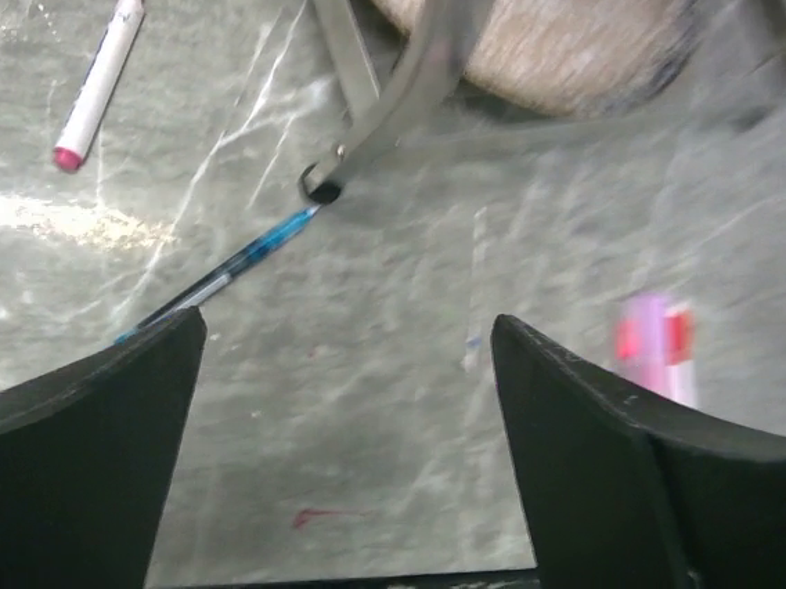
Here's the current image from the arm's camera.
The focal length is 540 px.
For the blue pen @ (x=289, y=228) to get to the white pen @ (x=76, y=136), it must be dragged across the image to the left.
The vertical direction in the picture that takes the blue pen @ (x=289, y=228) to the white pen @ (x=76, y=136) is up.
